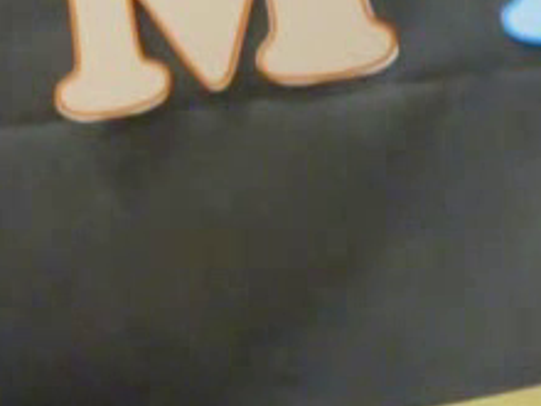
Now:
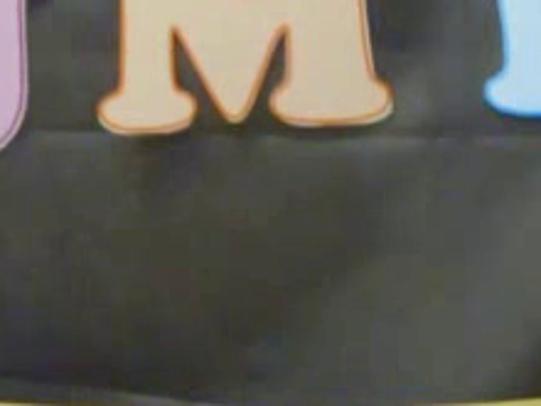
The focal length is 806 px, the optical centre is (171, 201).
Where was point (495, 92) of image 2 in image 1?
[513, 19]
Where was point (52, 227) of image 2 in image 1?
[22, 240]
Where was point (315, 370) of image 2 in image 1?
[353, 366]
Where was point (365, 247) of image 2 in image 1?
[392, 219]
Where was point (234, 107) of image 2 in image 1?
[215, 72]
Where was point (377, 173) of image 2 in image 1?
[391, 129]
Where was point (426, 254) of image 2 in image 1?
[465, 219]
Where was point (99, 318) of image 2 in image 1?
[94, 339]
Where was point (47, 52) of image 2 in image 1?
out of view
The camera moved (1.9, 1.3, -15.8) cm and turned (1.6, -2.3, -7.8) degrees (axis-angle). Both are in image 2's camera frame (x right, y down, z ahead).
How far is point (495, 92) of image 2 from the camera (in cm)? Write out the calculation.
Same point in image 1: (513, 19)
Lens distortion: too large to triangulate
Depth by eye ≈ 91.8 cm
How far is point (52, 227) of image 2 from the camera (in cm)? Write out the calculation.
Same point in image 1: (22, 240)
Lens distortion: too large to triangulate
Depth by eye ≈ 101.5 cm
